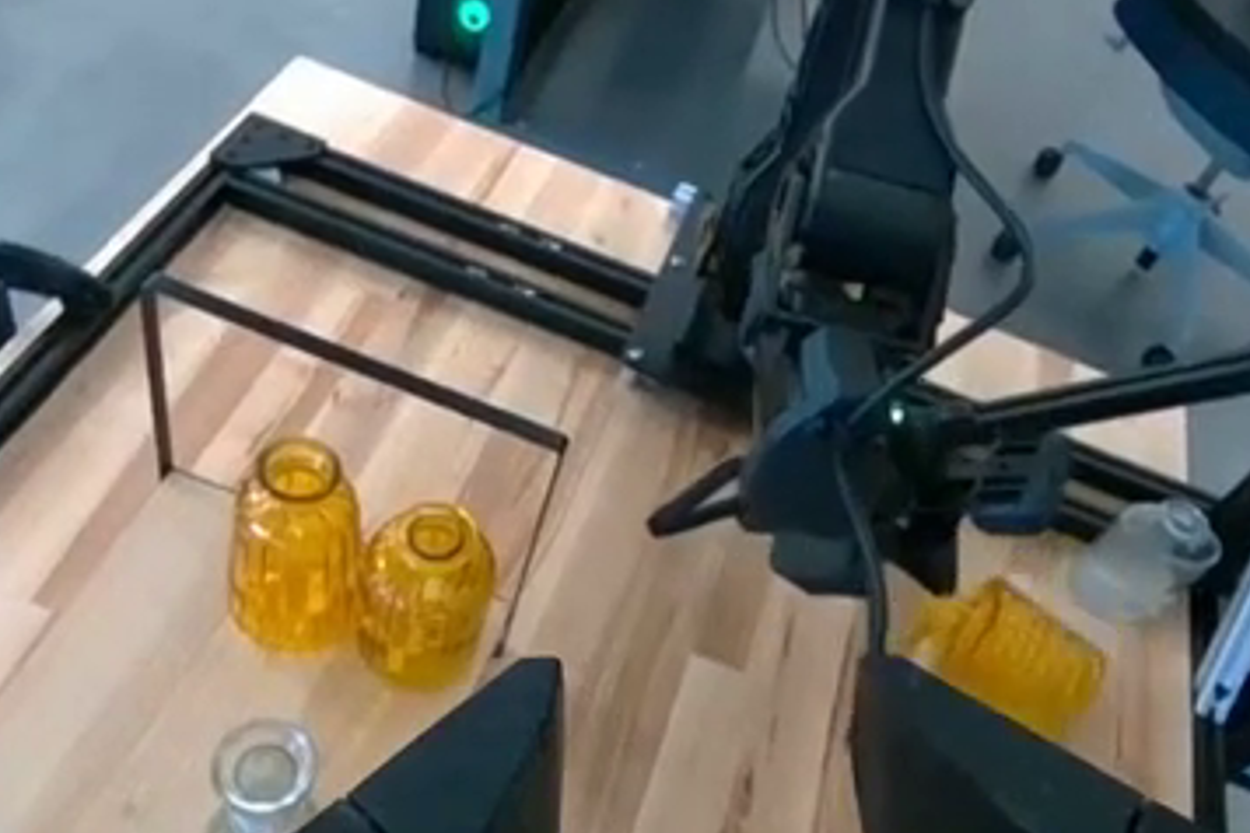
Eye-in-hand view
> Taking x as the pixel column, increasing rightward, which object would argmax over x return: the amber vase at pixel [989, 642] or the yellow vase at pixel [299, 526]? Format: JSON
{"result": "the amber vase"}
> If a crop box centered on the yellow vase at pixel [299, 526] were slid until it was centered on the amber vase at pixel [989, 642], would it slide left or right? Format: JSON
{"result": "right"}
